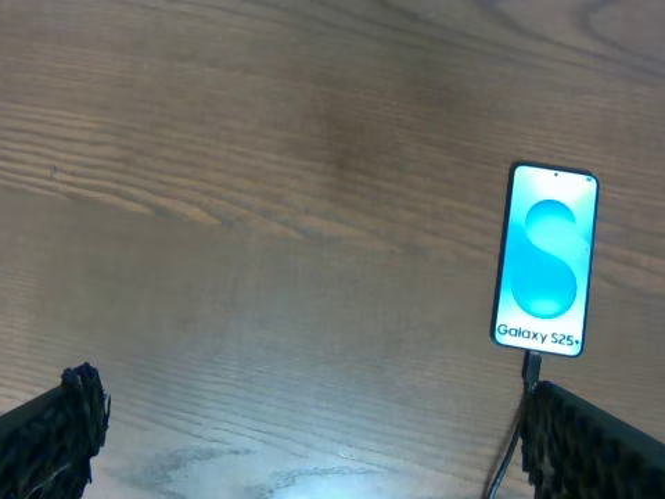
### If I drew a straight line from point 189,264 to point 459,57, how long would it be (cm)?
30.6 cm

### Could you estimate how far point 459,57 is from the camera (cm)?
41.5 cm

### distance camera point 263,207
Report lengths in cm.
39.2 cm

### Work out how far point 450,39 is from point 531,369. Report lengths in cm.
30.1 cm

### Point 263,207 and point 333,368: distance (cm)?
15.0 cm

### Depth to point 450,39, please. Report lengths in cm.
41.7 cm

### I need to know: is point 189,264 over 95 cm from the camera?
No

